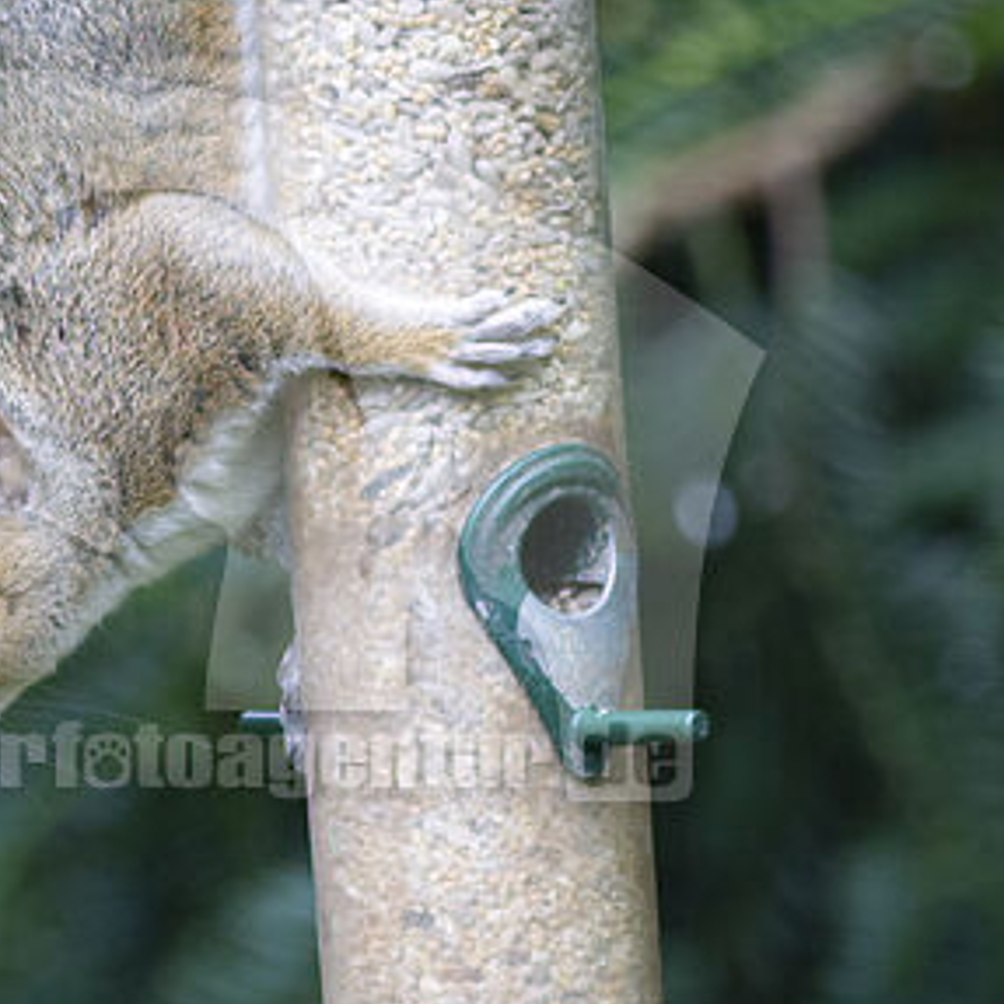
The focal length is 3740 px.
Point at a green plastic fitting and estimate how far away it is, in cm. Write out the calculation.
Position in the image: (564, 599)
Edge pixels: (526, 456), (603, 771)
Apparent span = √((603 - 526)² + (771 - 456)²) = 324 px
Real span ≈ 6.0 cm
Depth = focal length · real span / apparent span = 3740 · 6.0 / 324 = 69.3 cm
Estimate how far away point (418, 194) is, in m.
0.699
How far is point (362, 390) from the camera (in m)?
0.705
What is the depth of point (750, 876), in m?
0.983
